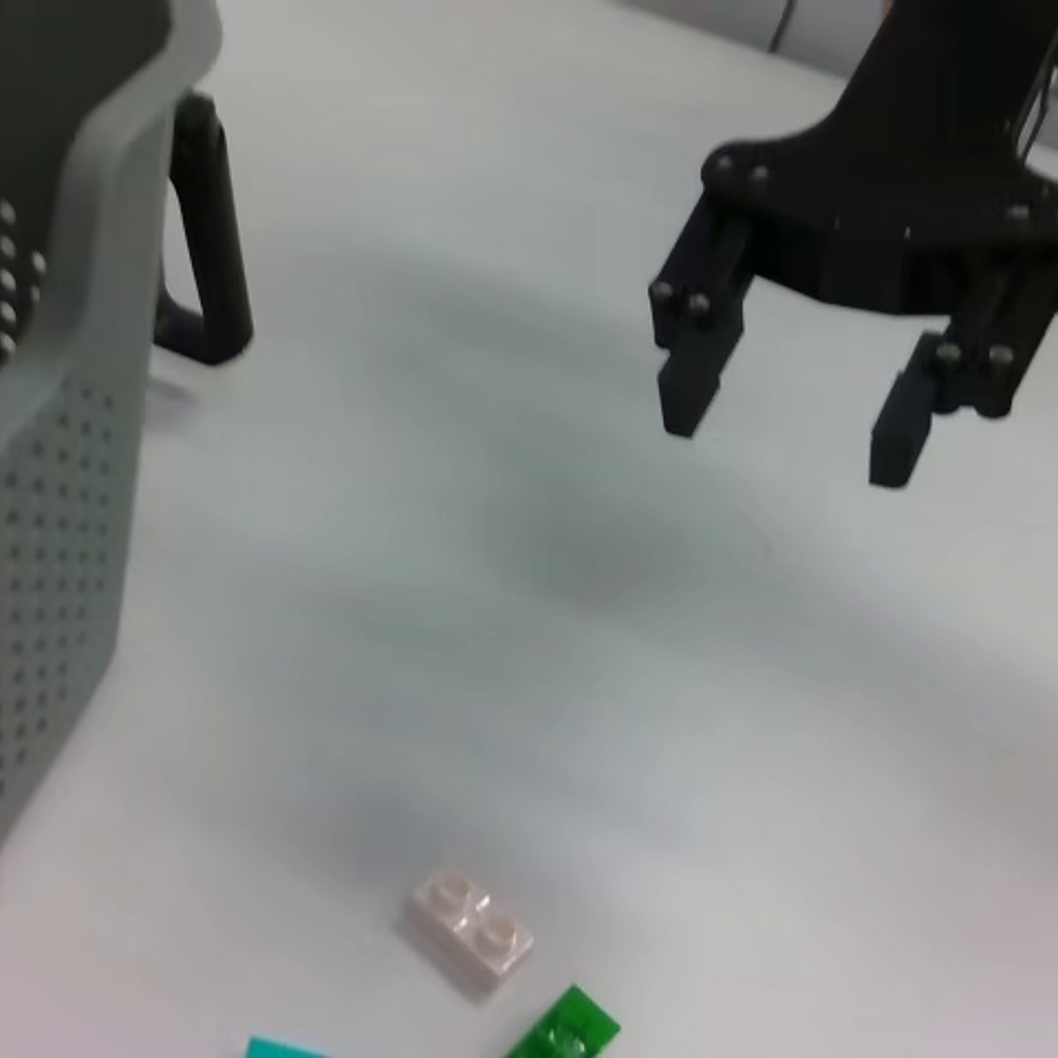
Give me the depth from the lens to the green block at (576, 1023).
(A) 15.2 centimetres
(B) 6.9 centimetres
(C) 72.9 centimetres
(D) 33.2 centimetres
(D)
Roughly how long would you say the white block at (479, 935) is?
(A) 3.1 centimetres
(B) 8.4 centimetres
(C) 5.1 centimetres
(A)
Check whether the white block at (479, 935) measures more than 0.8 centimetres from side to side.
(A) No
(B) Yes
(B)
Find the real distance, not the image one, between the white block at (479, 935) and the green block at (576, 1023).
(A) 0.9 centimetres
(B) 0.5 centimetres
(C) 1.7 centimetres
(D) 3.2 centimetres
(D)
